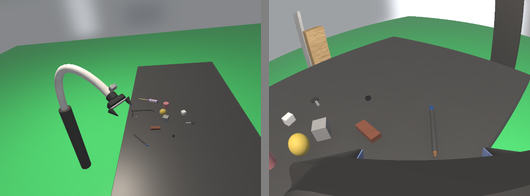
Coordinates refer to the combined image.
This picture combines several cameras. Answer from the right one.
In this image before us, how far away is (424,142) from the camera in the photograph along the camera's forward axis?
0.282m

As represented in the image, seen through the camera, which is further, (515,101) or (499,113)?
(515,101)

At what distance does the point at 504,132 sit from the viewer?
997mm

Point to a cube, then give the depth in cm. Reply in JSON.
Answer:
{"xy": [321, 129], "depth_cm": 29.2}

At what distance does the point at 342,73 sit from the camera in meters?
0.557

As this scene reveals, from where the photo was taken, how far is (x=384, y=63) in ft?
1.900

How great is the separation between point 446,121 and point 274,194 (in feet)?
1.128

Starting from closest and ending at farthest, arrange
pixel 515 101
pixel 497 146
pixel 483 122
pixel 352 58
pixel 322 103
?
pixel 483 122 → pixel 515 101 → pixel 322 103 → pixel 352 58 → pixel 497 146

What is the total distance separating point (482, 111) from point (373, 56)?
18.63 inches

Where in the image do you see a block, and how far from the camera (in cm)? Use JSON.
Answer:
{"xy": [368, 131], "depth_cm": 30.0}

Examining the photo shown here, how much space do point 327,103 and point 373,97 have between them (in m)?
0.122

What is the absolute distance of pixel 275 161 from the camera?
25.7 cm

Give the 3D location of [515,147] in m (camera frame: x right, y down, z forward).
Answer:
(0.741, 0.316, 0.884)

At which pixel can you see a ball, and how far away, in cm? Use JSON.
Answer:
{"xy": [299, 144], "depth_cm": 25.3}

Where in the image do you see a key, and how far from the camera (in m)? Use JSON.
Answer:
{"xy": [315, 100], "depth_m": 0.423}

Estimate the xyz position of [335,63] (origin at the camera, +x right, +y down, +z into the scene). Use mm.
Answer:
(-258, -139, 648)

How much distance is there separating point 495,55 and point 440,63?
1100mm

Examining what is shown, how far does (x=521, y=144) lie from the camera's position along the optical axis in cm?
88.8

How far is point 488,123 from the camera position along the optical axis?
0.296 m

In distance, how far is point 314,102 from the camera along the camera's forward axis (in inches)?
16.60

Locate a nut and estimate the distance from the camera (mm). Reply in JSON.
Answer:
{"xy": [368, 98], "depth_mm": 399}

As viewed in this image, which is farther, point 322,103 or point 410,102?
point 322,103
